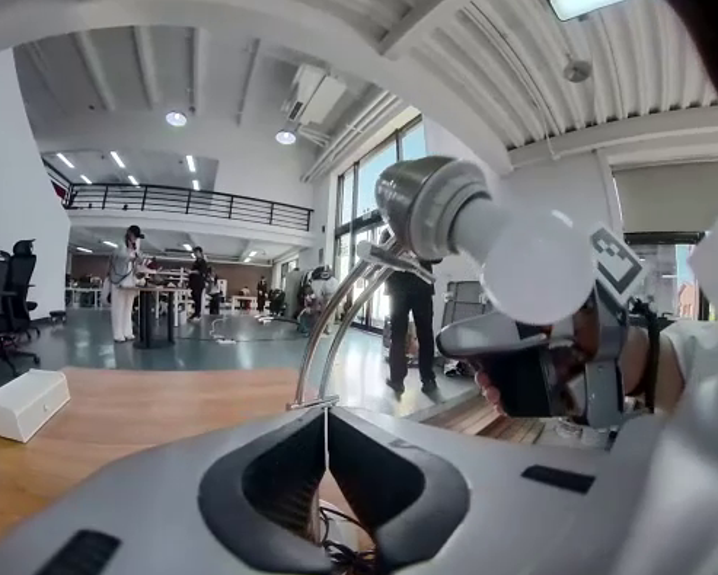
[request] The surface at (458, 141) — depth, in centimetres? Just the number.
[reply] 297
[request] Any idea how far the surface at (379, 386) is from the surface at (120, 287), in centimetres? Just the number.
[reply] 339
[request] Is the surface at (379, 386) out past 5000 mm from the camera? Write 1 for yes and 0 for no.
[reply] 0
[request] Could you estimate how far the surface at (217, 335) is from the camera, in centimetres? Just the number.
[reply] 319
